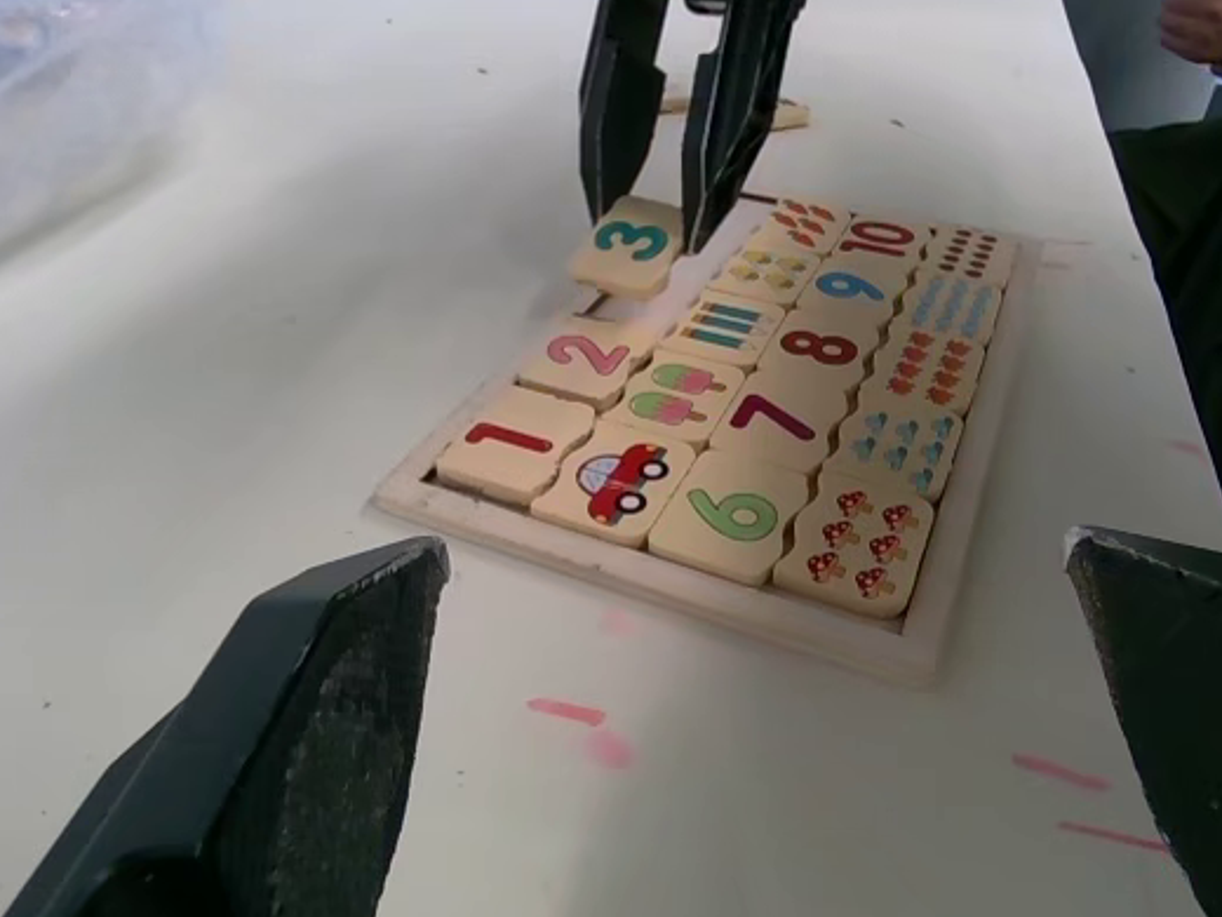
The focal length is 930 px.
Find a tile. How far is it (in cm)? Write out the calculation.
Pixel: (732, 509)
Edges: (675, 496), (784, 533)
Apparent span = √((784 − 675)² + (533 − 496)²) = 115 px
Physical span ≈ 2.6 cm
Distance = focal length × physical span ÷ apparent span = 930 × 2.6 ÷ 115 = 21.0 cm
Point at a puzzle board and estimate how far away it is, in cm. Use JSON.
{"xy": [732, 433], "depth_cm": 22.8}
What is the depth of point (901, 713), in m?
0.17
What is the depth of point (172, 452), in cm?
22.3
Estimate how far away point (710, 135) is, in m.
0.26
